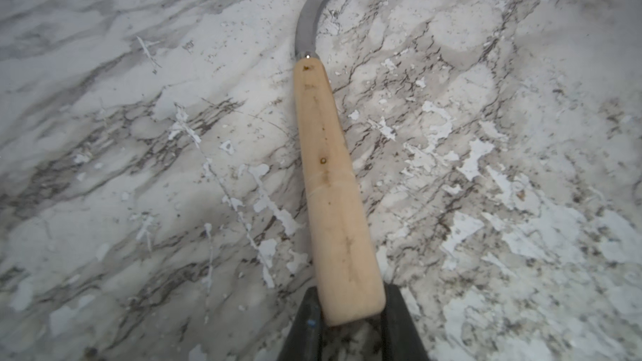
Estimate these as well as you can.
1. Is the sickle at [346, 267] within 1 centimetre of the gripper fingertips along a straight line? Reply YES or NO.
NO.
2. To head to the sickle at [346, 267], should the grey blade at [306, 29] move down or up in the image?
Down.
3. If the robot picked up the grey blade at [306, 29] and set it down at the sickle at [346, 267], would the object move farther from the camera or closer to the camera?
Closer.
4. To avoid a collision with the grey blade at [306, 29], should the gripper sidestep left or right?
Right.
